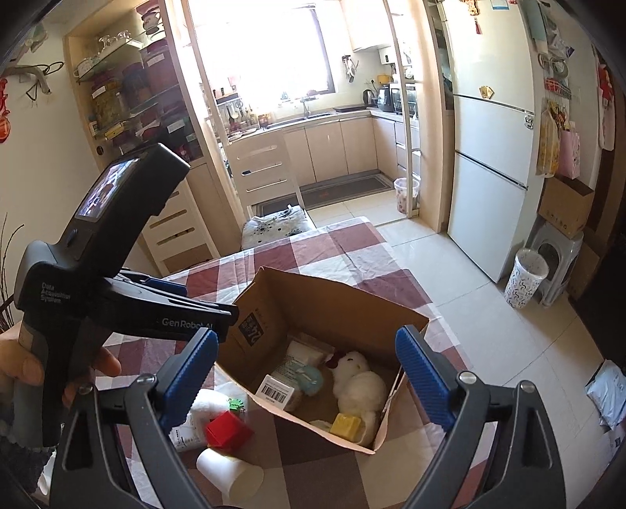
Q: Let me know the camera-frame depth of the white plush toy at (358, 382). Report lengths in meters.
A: 0.268 m from the camera.
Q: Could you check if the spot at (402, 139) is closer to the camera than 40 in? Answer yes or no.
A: No.
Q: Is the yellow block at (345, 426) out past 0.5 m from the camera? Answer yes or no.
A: No.
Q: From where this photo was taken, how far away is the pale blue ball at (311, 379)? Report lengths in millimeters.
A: That's 326 mm.
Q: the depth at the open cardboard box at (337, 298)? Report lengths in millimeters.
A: 294 mm or so.
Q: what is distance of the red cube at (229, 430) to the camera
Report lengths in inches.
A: About 10.4 in from the camera.
